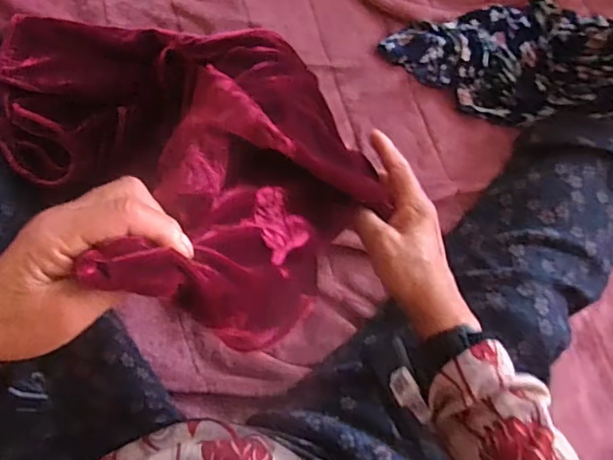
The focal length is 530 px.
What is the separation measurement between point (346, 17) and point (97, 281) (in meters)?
0.595

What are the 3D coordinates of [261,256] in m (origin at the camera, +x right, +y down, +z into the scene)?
(-0.035, 0.017, 0.388)

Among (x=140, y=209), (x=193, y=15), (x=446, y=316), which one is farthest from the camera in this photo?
(x=193, y=15)

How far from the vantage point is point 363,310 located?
0.659 m

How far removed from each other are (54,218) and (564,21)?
28.75 inches

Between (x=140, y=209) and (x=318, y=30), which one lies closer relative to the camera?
(x=140, y=209)

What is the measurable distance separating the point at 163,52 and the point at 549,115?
505 millimetres

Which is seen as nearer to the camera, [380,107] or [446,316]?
[446,316]

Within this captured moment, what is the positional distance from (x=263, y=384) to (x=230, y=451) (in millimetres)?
208

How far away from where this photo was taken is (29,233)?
0.265 metres

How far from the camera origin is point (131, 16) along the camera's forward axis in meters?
0.678

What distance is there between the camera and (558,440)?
0.405 m

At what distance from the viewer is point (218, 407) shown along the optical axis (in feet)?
2.089

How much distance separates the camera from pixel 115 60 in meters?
0.626

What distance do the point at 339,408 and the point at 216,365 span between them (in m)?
0.150

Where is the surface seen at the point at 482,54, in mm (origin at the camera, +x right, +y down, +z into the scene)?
(235, -243, 738)

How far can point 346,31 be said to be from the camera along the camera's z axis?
0.732 meters

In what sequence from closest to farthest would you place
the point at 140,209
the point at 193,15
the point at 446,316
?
the point at 140,209, the point at 446,316, the point at 193,15

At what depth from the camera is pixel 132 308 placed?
2.008 feet

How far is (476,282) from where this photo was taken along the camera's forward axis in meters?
0.605

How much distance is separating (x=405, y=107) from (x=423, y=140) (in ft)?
0.164

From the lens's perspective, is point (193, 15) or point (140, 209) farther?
point (193, 15)

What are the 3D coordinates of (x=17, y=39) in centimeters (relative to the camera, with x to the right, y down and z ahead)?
(-36.9, -24.2, 60.0)
